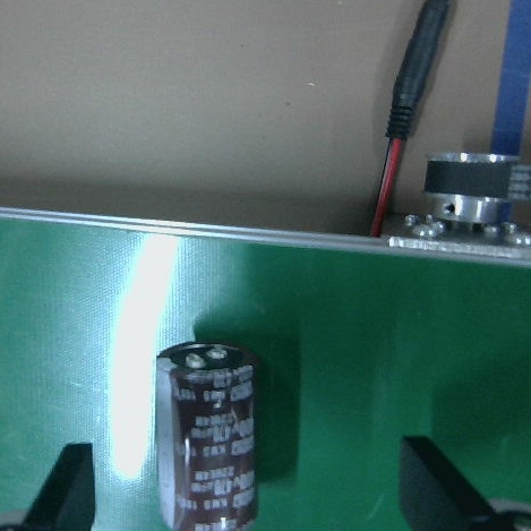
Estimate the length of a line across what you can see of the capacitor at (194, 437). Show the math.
True span ≈ 2.9 cm
Opposite edges: (156, 437), (254, 437)
Span in pixels = 254 - 156 = 98 px
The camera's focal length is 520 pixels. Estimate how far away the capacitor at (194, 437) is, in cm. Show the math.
Depth = focal length × true span / span in pixels = 520 × 2.9 / 98 = 15.4 cm
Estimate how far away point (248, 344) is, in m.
0.167
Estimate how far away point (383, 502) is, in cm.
16.2
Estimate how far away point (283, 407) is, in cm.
16.7
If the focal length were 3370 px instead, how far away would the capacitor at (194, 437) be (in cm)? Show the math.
Depth = focal length × true span / span in pixels = 3370 × 2.9 / 98 = 99.7 cm
